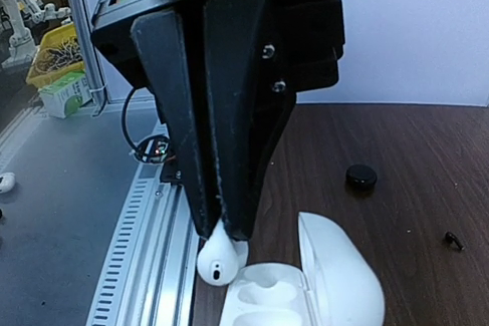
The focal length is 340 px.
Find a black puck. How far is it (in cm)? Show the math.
Position in the image: (360, 177)
Edges: (346, 178), (377, 178)
Apparent size = 377 - 346 = 31 px
Actual size ≈ 4.8 cm
Depth = focal length · actual size / apparent size = 340 · 4.8 / 31 = 52.6 cm
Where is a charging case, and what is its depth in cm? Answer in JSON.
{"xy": [293, 325], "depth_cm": 7.4}
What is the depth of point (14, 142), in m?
0.659
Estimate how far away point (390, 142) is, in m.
0.601
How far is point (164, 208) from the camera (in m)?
0.491
